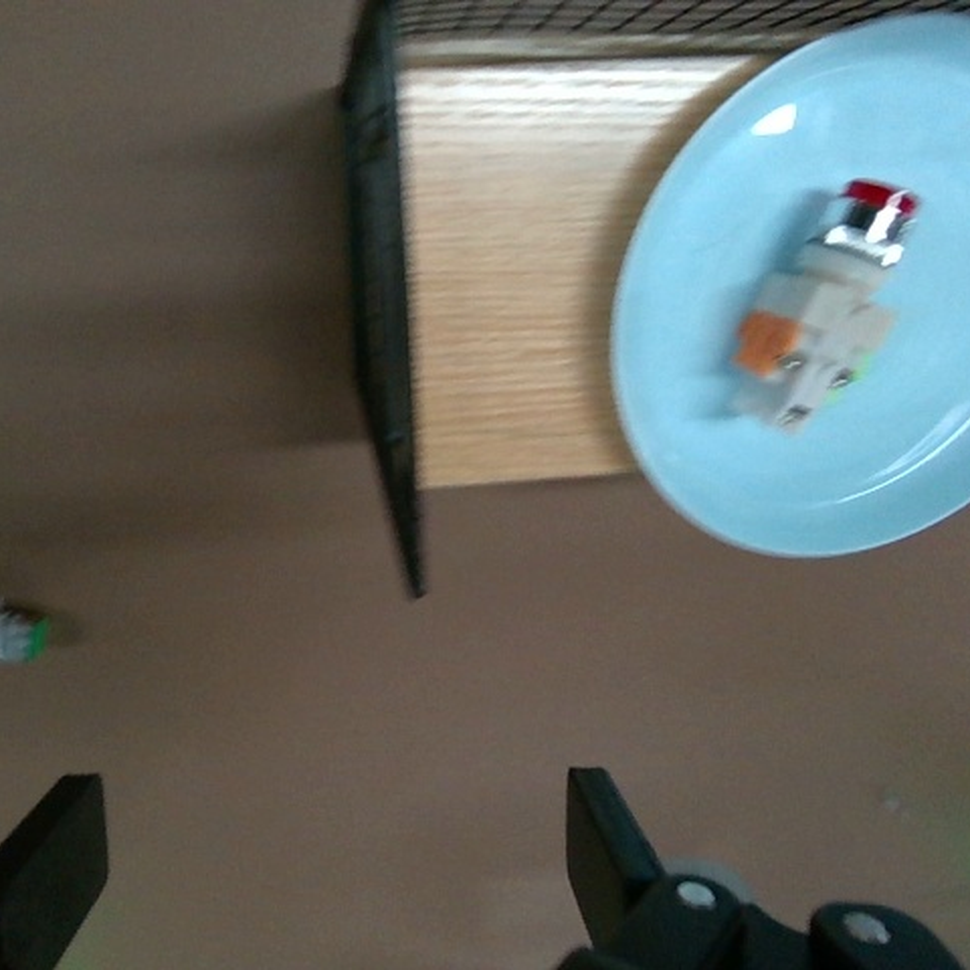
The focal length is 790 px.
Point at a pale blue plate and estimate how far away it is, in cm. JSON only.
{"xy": [916, 102], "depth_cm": 26.1}
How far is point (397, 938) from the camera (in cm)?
61.1
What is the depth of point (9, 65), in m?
0.37
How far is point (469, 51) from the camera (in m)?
0.24
